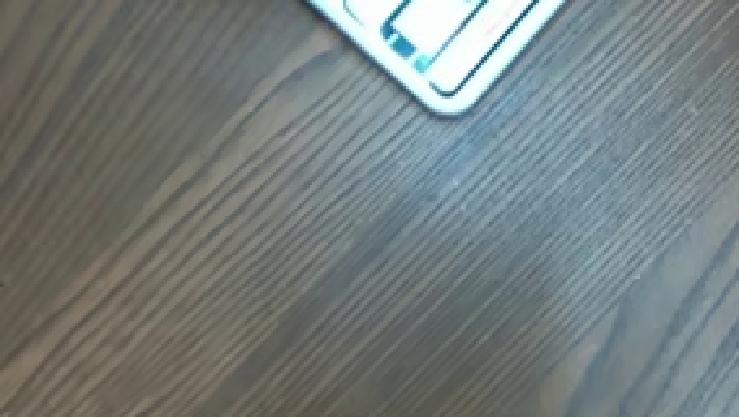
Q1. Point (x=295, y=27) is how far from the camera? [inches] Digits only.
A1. 13.7

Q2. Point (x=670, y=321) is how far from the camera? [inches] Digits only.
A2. 12.6

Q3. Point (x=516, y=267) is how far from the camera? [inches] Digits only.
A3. 13.0

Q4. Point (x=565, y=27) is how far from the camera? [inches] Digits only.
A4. 13.1

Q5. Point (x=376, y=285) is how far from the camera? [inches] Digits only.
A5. 13.3

